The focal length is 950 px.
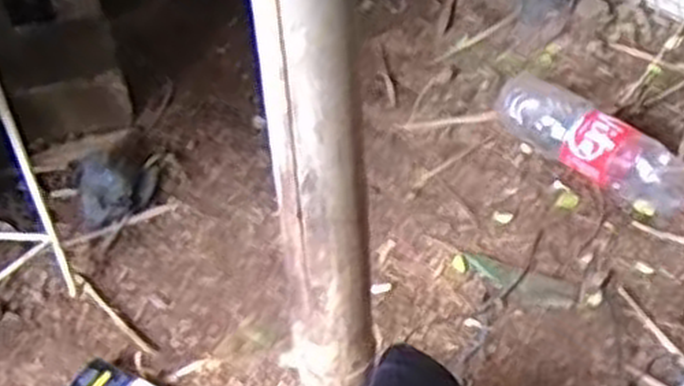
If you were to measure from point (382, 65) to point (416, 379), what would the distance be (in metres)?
1.175

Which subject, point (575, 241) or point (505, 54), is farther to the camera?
point (505, 54)

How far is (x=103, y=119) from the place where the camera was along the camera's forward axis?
1.431 meters

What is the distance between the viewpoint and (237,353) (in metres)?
1.086

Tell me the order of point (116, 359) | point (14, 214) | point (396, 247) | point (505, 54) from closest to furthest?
point (116, 359) → point (396, 247) → point (14, 214) → point (505, 54)

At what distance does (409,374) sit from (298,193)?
10.55 inches

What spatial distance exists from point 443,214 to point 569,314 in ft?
0.789

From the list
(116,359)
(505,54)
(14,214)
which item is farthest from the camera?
(505,54)

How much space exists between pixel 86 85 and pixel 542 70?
2.272 feet

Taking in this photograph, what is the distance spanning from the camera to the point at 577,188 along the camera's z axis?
49.85 inches

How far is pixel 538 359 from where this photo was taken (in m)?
1.042

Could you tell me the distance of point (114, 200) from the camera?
127.6 cm

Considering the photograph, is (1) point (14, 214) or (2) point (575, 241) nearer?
(2) point (575, 241)

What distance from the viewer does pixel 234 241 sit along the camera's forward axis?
1224mm

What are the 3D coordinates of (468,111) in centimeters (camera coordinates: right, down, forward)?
(19.4, -12.4, 144.8)

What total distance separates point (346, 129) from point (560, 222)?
66.1cm

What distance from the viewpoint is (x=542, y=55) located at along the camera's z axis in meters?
1.499

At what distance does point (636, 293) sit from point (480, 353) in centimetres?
20.2

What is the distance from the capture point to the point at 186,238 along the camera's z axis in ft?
4.098

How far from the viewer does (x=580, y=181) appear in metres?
1.266

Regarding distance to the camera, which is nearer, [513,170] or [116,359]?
[116,359]

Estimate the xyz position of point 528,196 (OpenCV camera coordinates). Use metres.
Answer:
(0.250, 0.005, 1.264)

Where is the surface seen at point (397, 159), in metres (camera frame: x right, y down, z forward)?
(0.079, -0.048, 1.352)
